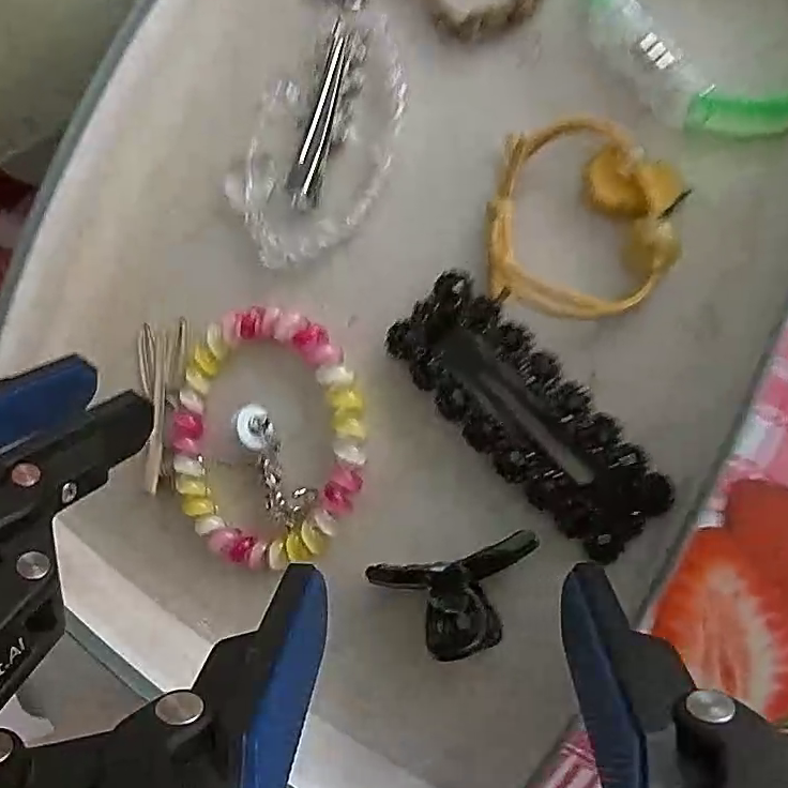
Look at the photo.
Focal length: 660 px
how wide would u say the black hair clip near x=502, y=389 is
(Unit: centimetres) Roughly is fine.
3 cm
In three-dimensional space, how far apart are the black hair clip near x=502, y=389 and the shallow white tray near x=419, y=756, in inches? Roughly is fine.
4 in
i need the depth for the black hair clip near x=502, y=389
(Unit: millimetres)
159 mm
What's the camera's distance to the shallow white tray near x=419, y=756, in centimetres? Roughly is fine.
17 cm
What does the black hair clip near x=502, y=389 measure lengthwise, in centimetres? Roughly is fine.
8 cm
